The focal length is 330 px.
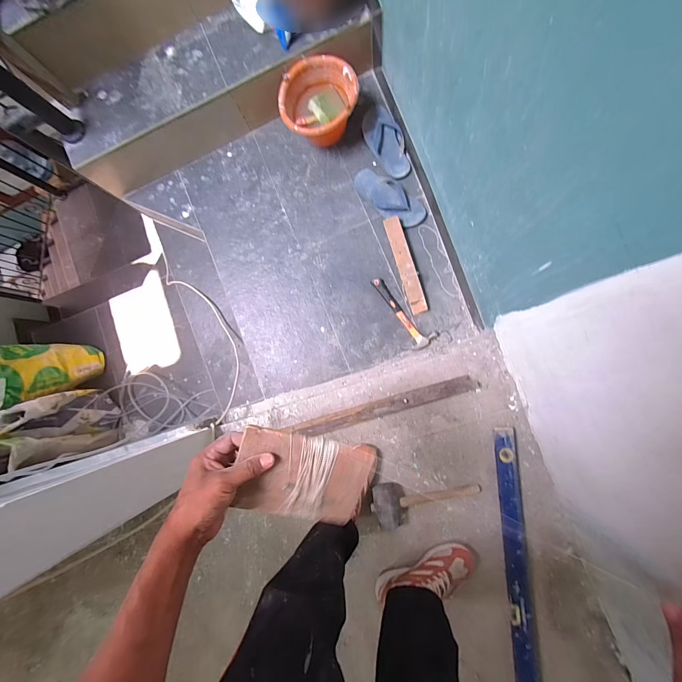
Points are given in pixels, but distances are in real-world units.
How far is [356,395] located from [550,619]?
2.623 feet

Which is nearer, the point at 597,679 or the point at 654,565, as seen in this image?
the point at 654,565

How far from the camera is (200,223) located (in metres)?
1.252

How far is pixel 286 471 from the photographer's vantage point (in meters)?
0.438

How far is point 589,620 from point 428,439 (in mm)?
621

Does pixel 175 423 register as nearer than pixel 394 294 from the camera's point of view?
No

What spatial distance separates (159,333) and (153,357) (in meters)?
0.125

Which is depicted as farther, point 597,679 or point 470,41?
point 597,679

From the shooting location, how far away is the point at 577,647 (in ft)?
2.897

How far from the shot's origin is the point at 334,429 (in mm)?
977

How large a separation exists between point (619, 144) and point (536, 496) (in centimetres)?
88.4

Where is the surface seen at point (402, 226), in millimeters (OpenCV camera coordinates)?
(215, -397, 1143)

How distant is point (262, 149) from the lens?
1.245m

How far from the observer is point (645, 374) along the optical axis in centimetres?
45.2

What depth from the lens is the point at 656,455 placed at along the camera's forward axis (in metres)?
0.481

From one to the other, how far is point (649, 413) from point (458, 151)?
0.667m

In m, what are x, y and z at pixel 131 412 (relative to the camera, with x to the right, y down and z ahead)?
(-1.036, 0.353, 1.625)

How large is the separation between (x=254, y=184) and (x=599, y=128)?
3.643 feet

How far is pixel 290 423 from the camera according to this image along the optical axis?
102.2cm

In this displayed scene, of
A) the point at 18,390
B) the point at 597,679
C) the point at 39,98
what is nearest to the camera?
the point at 597,679

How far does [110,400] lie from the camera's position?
160.9cm

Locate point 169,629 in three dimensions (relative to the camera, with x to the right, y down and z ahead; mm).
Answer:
(-175, 295, 337)

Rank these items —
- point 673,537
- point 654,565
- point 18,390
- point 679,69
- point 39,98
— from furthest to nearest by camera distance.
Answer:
1. point 18,390
2. point 39,98
3. point 654,565
4. point 673,537
5. point 679,69
